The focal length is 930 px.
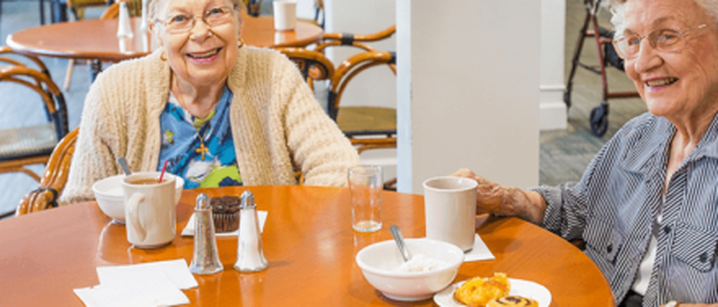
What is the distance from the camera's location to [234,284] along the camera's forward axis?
1.37 meters

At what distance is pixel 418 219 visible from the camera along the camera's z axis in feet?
5.39

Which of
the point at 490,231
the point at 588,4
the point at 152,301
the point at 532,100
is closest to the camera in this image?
the point at 152,301

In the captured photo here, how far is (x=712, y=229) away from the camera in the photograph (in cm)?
148

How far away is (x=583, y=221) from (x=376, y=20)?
106 inches

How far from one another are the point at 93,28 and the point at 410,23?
195cm

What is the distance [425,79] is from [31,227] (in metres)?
1.25

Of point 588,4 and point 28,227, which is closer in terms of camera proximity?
point 28,227

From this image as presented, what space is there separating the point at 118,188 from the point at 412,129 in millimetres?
1081

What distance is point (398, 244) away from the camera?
138 centimetres

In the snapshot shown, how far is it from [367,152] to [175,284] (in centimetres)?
276

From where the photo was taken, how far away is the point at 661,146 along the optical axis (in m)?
1.67

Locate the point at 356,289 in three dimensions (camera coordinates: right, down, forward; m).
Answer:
(0.00, 0.19, 1.33)

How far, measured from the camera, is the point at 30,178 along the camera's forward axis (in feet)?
14.8

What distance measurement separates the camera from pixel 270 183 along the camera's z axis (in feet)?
7.10

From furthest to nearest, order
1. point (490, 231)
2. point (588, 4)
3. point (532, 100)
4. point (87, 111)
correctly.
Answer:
point (588, 4) → point (532, 100) → point (87, 111) → point (490, 231)

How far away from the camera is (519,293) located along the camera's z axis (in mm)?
1284

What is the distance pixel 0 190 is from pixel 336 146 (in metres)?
2.75

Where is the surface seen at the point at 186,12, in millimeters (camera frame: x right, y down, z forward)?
(-380, -313, 2078)

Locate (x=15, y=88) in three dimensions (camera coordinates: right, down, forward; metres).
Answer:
(-2.41, -0.45, 6.68)

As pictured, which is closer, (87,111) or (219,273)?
(219,273)

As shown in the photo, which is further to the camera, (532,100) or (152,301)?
(532,100)

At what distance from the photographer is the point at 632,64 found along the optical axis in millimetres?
1598
